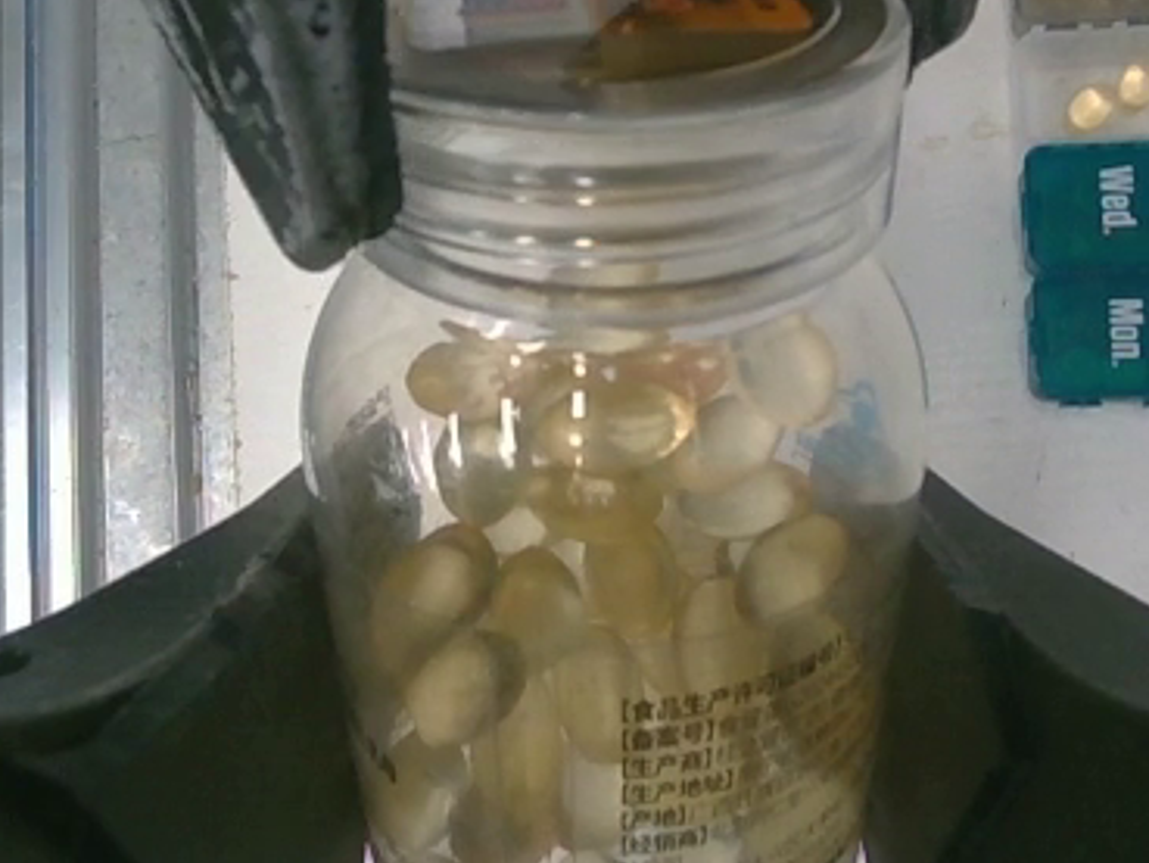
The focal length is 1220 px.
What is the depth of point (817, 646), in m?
0.09
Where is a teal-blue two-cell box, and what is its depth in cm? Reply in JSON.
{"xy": [1106, 210], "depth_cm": 26.6}
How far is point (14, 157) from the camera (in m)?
0.35
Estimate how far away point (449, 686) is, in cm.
9.0
